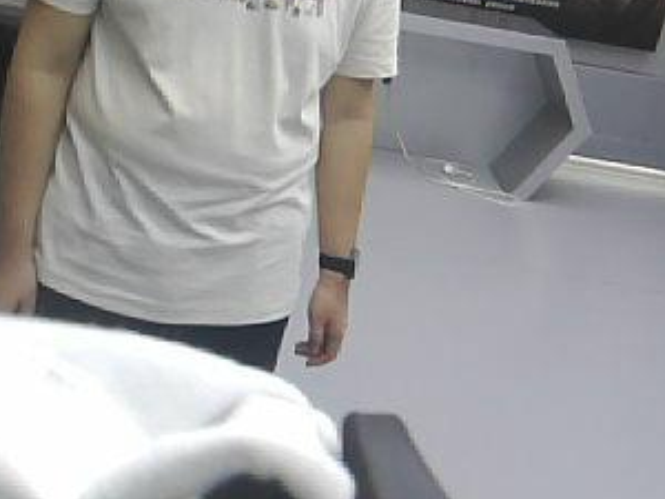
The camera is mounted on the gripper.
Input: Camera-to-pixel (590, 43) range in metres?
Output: About 3.63 m
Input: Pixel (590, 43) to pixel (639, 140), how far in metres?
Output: About 0.36 m
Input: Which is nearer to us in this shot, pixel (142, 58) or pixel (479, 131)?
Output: Pixel (142, 58)
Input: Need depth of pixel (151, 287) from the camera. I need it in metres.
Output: About 1.33 m
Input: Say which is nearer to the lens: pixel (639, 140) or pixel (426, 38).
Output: Pixel (426, 38)
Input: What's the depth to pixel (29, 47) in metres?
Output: About 1.26 m
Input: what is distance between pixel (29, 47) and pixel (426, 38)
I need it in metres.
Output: About 1.93 m
